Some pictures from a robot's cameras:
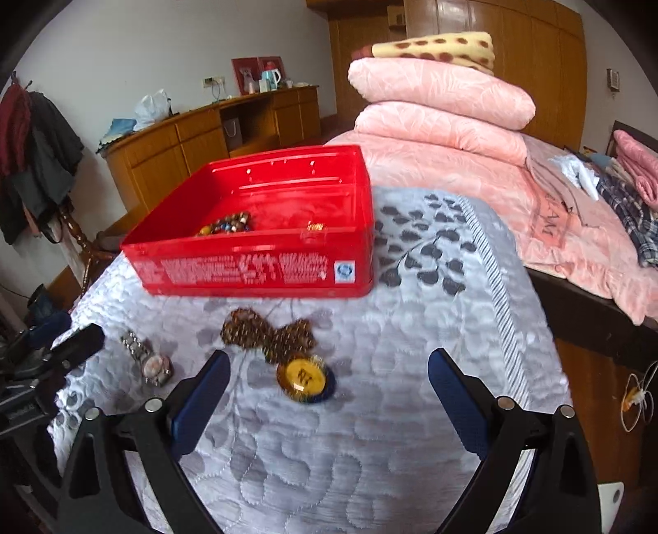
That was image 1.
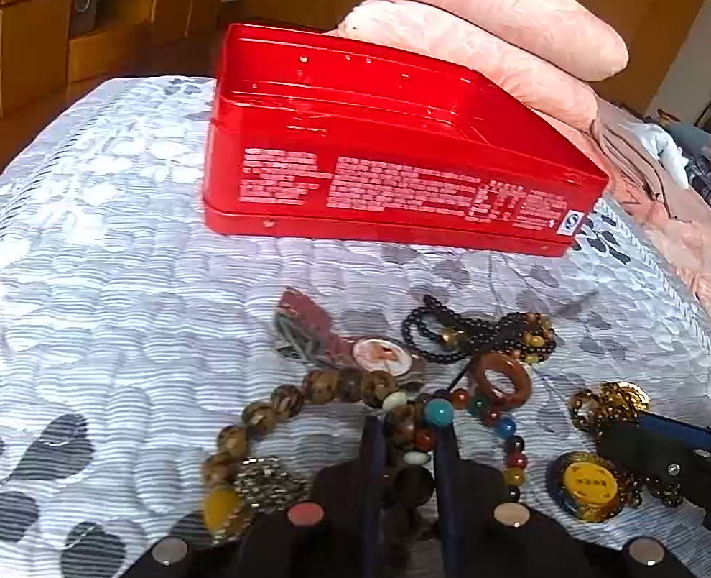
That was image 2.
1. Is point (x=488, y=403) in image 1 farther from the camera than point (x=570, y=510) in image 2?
no
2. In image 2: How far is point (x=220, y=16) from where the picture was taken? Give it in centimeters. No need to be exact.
295
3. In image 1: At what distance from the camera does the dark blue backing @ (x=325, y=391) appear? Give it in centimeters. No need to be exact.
15
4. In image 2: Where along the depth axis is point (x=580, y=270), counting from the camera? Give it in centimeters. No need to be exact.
28
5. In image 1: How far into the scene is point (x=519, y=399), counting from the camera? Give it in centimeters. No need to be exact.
13
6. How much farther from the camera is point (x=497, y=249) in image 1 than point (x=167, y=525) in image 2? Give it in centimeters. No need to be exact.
13
